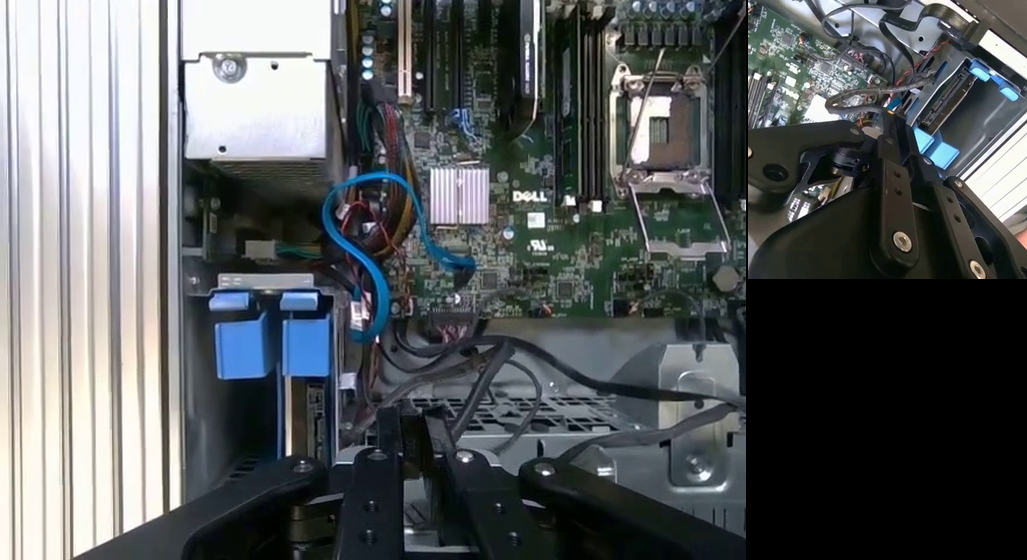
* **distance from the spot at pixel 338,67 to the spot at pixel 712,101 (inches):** 12
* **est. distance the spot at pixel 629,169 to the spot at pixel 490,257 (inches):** 5
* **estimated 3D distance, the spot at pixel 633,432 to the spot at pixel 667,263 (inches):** 7
